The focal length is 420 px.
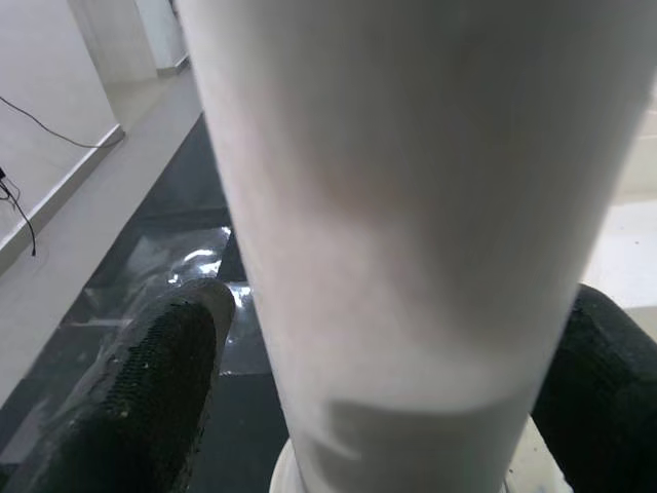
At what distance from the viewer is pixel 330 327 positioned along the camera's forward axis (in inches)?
2.29

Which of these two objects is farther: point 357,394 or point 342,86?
point 357,394

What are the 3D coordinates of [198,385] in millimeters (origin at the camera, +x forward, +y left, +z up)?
(74, 24, -24)

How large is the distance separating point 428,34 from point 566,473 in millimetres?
77

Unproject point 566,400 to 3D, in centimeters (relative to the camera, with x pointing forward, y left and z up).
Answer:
(7.1, -4.0, -2.6)

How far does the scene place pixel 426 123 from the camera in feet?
0.136

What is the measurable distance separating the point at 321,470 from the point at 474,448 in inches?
1.17

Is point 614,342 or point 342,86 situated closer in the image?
point 342,86

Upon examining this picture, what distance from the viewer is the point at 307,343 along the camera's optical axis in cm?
6.2

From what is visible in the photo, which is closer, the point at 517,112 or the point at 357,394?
the point at 517,112

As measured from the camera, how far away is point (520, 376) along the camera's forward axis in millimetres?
66

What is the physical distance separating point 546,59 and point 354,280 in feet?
0.102

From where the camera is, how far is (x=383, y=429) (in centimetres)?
6.6

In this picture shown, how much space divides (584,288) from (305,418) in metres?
0.055

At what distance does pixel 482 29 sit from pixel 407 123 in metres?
0.010

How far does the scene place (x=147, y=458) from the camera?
0.200ft

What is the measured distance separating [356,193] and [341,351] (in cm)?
2.5

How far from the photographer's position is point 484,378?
6.2 cm

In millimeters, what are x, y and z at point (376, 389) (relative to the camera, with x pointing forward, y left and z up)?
(62, -6, -21)

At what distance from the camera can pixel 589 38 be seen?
0.039 meters

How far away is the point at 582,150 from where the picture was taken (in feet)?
0.151
